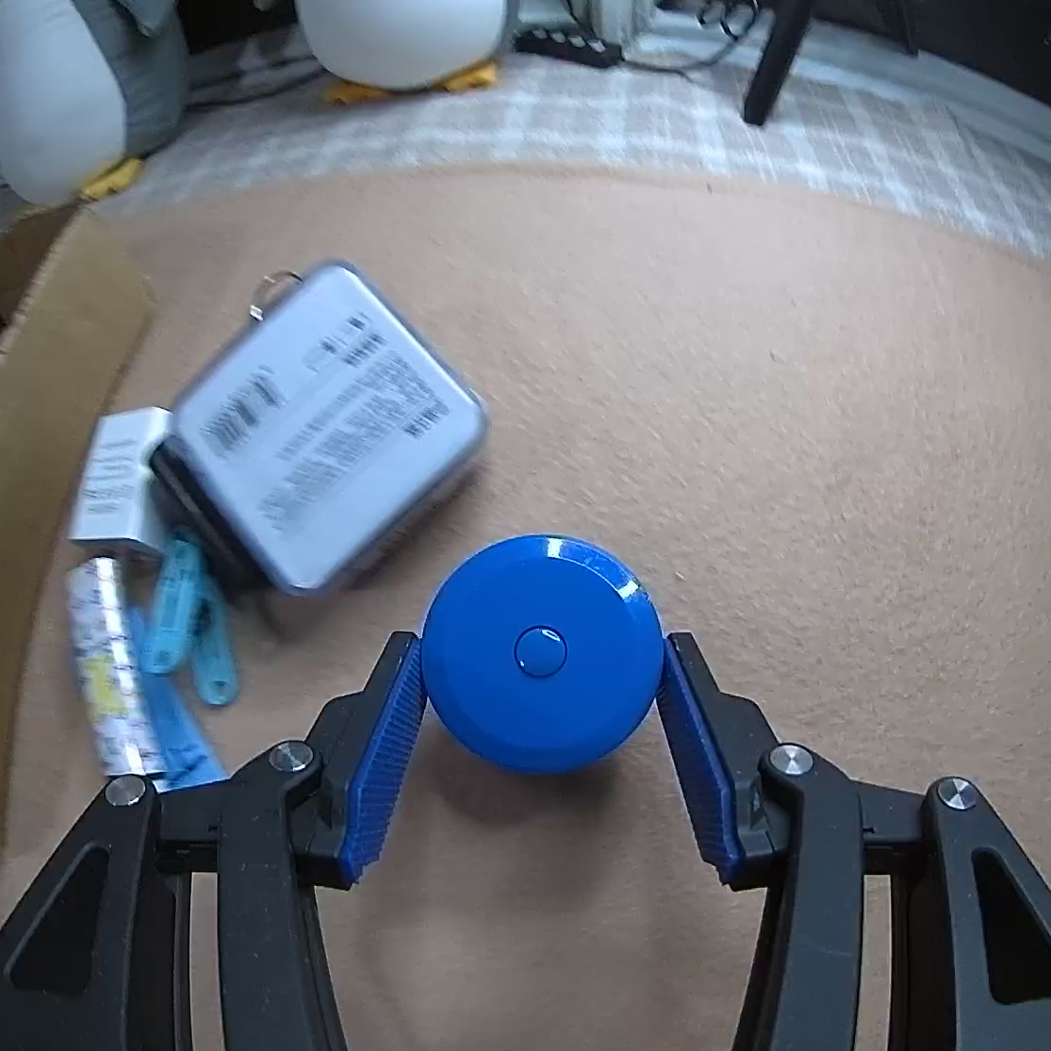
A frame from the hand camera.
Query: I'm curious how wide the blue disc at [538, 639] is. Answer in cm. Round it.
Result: 5 cm.
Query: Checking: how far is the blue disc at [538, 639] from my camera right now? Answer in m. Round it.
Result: 0.11 m.
